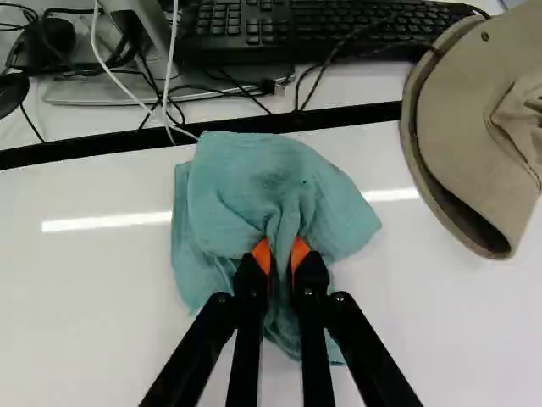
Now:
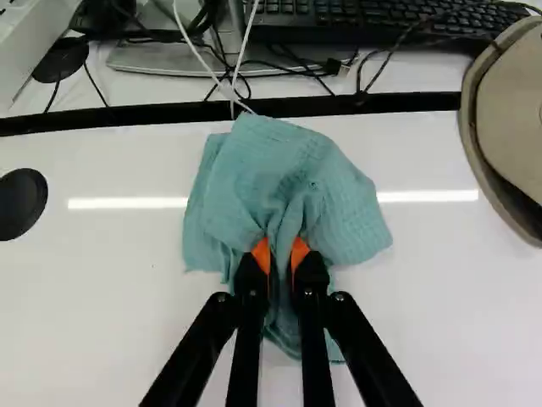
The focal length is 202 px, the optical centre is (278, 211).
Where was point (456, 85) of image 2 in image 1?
[395, 94]
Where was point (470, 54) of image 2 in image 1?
[408, 61]
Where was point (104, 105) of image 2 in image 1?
[41, 141]
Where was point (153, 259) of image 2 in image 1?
[85, 300]
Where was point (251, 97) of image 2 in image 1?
[186, 121]
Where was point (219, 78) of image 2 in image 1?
[152, 105]
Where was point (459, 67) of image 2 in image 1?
[397, 76]
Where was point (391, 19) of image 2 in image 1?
[325, 32]
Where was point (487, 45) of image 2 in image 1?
[425, 50]
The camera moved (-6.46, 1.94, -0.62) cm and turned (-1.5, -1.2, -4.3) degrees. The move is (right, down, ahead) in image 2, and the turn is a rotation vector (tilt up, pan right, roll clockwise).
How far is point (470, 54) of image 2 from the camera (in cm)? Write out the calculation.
Match in image 1: (408, 61)
Lens distortion: too large to triangulate
Estimated depth ≈ 27.6 cm
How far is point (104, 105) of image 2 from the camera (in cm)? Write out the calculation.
Match in image 1: (41, 141)
Lens distortion: too large to triangulate
Estimated depth ≈ 25.6 cm
